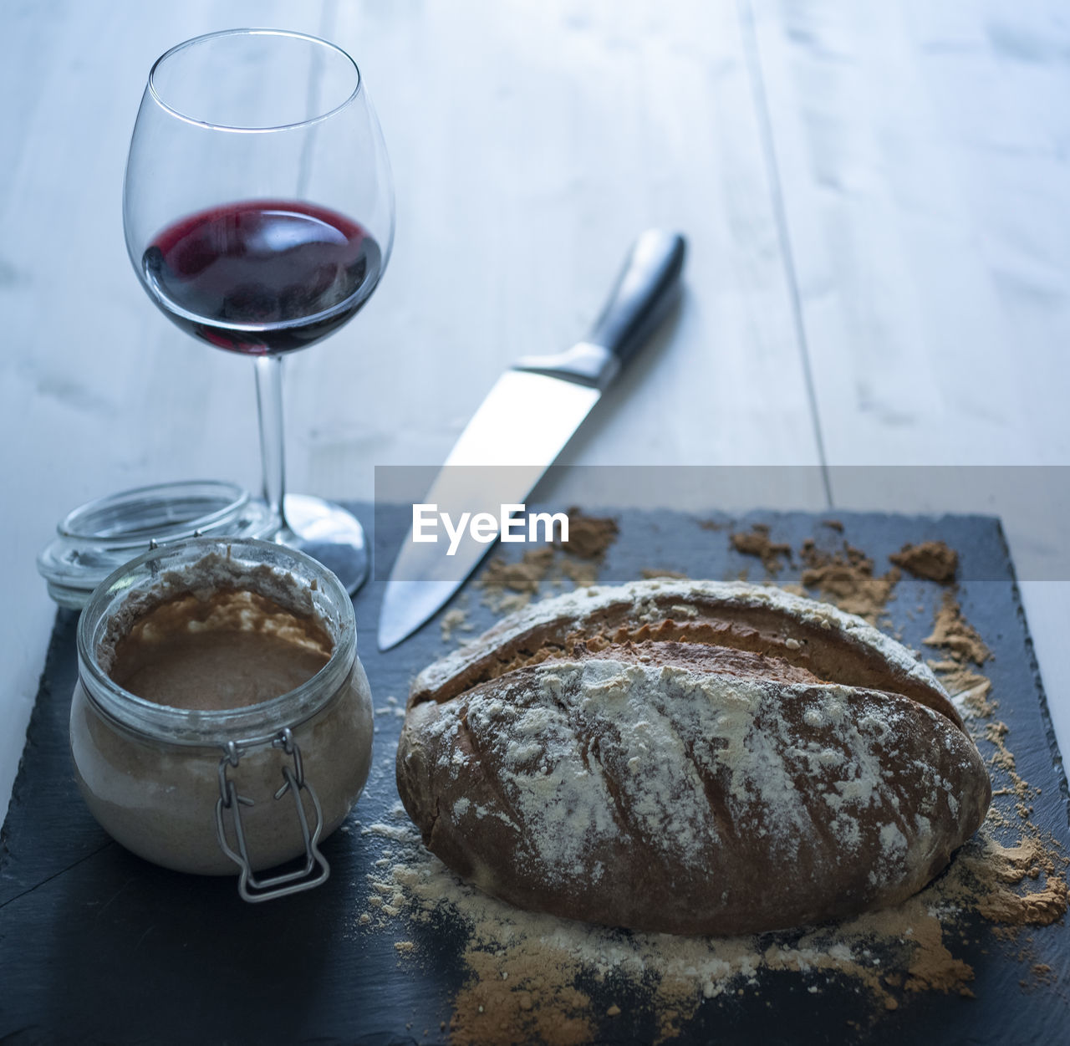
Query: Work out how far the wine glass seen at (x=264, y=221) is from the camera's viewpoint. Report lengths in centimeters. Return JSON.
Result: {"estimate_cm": 77.4}
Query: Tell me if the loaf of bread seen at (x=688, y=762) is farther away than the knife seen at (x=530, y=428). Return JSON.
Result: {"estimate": false}
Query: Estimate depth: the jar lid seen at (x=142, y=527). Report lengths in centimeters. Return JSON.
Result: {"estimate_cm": 83.1}
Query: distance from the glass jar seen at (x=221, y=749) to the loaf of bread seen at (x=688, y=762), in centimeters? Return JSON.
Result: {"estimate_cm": 16.5}
